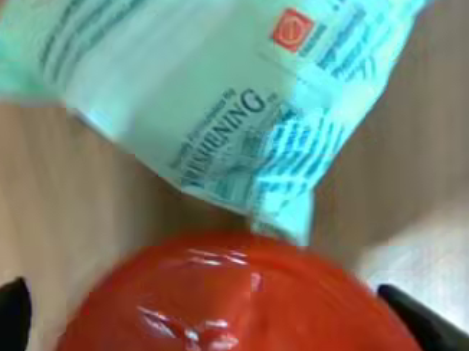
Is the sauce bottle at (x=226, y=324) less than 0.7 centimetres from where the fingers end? No.
